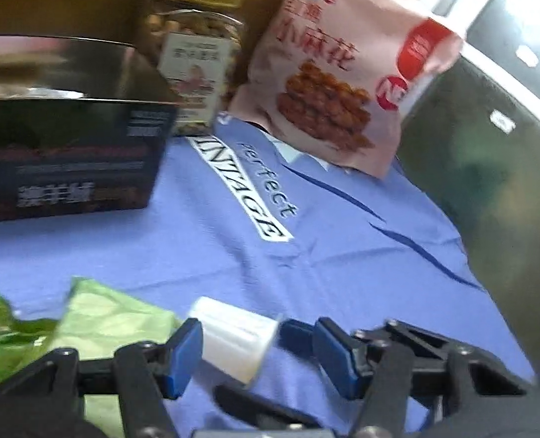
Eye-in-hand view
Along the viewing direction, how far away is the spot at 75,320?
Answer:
Close to 148 millimetres.
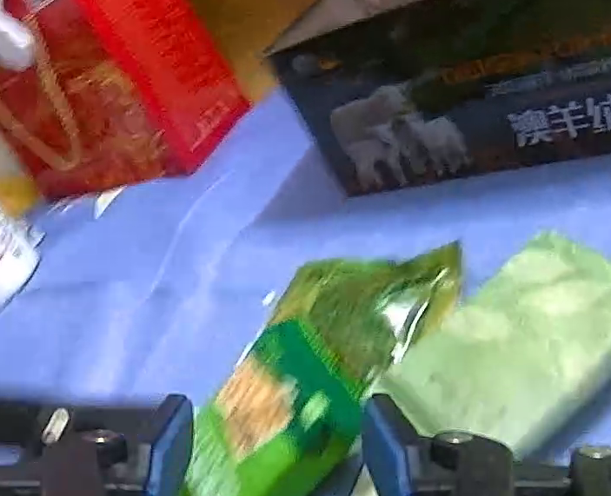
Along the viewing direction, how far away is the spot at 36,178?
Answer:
Close to 574 millimetres.
